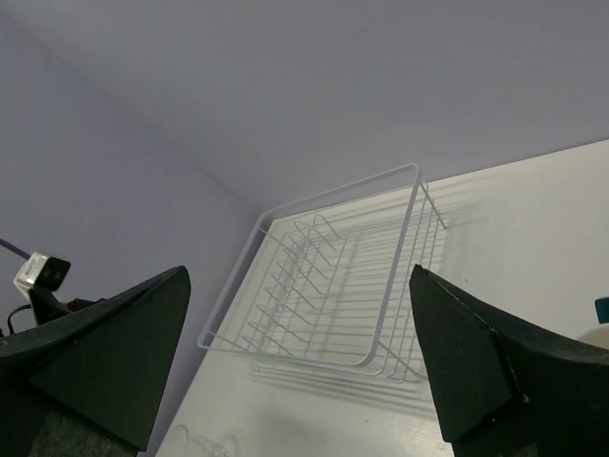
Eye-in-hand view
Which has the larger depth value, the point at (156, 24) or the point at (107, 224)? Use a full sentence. Measured from the camera, the farther of the point at (156, 24) and the point at (107, 224) is the point at (107, 224).
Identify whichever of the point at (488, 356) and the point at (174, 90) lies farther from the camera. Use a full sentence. Of the point at (488, 356) and the point at (174, 90), the one farther from the camera is the point at (174, 90).
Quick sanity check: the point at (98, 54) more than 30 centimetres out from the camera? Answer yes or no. yes
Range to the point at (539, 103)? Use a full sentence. The distance between the lens and the point at (539, 103) is 50.0 centimetres.
